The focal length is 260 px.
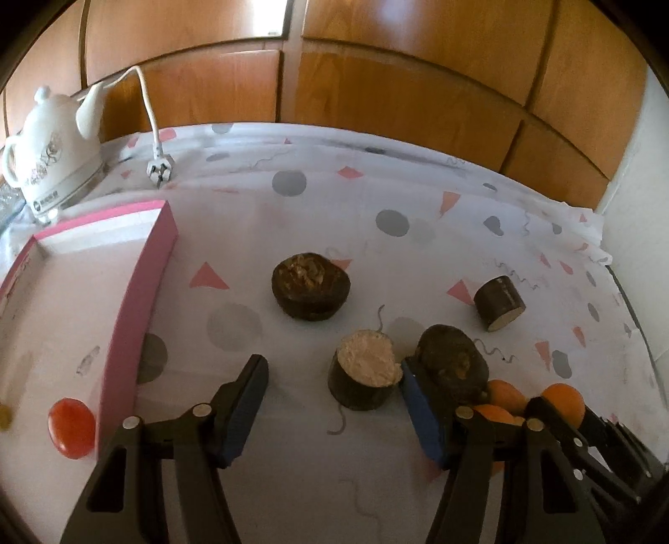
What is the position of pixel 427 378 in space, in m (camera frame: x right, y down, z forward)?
(0.039, 0.035, 0.095)

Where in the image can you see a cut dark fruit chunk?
(364,381)

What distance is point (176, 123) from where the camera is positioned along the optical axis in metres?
0.278

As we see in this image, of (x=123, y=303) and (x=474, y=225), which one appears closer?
(x=123, y=303)

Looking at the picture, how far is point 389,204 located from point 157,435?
0.785ft

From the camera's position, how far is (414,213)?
23.1 cm

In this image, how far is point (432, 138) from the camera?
32.3cm

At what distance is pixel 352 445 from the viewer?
0.103 metres

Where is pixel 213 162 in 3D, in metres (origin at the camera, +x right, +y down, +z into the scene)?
(-0.142, -0.155, 0.257)

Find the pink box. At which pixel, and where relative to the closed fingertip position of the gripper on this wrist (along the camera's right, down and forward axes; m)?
(138, 293), offset (-0.103, -0.033, -0.023)

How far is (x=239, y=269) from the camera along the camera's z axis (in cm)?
15.9

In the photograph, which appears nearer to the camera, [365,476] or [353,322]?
[365,476]

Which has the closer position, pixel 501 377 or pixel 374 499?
pixel 374 499

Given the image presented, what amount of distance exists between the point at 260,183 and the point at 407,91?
10.17 inches

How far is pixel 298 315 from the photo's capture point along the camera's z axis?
0.139 m

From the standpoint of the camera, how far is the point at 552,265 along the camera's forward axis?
24.1 centimetres

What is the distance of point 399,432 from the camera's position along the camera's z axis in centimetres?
10.9

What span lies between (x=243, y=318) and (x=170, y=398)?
2.41 inches

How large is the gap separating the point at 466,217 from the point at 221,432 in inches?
11.08
